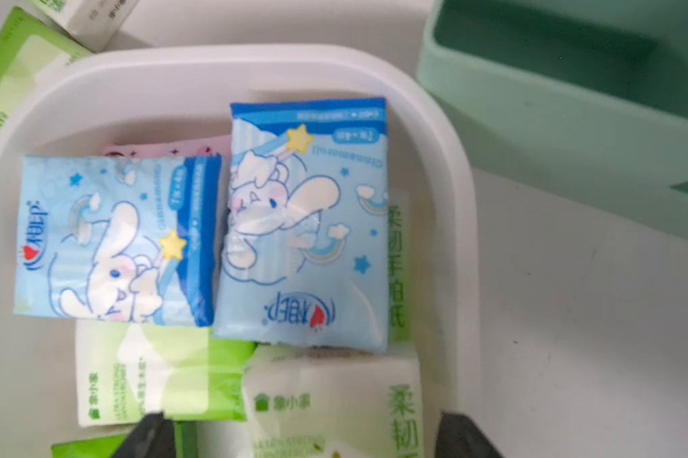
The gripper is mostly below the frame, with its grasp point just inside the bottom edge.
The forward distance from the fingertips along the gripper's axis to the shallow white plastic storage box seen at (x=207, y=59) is 4 inches.
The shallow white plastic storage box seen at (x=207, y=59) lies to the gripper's left.
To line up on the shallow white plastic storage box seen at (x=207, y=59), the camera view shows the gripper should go up.
